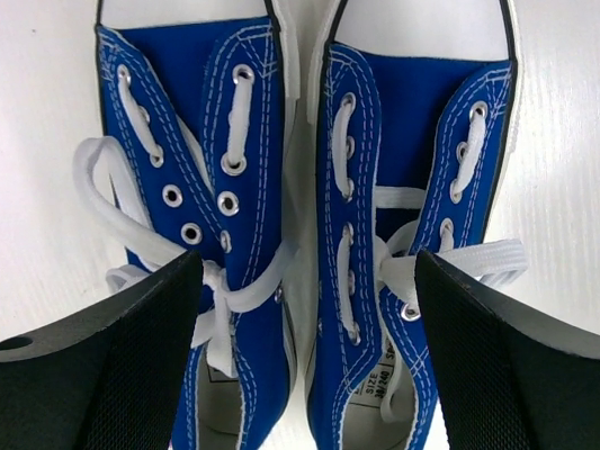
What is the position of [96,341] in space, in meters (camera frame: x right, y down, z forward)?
(-0.037, 0.021, 0.081)

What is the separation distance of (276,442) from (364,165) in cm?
18.3

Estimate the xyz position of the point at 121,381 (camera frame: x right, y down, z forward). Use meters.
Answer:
(-0.036, 0.031, 0.090)

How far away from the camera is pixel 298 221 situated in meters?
0.219

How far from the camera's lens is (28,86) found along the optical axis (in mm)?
221

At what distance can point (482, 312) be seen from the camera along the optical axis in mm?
93

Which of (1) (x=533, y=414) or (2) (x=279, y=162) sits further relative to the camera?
(2) (x=279, y=162)

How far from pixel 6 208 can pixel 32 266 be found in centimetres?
3.3

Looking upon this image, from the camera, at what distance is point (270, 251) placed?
0.576 ft

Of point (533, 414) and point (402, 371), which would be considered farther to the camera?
point (402, 371)

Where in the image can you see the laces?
(136, 234)

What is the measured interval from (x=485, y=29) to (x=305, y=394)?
7.51 inches

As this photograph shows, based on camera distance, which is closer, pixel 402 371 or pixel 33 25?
pixel 402 371

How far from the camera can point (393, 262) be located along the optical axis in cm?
15.5

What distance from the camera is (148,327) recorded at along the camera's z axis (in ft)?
0.340

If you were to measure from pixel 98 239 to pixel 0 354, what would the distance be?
178 millimetres

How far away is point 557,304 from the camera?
22.3 cm

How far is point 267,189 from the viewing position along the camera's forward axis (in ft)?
0.560
